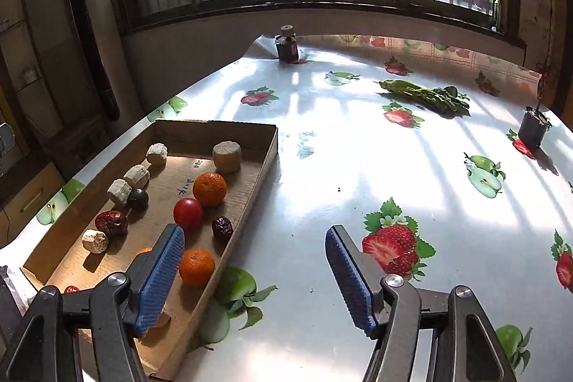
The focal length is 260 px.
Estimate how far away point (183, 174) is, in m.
0.321
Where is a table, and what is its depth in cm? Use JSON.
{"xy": [341, 164], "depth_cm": 30.3}
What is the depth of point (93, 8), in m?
1.310
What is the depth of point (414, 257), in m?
0.187
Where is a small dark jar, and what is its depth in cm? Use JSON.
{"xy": [287, 45], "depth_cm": 63.2}
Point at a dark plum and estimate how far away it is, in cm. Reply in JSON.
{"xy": [138, 199], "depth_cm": 27.2}
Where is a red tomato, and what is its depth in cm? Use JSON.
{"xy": [188, 214], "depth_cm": 23.8}
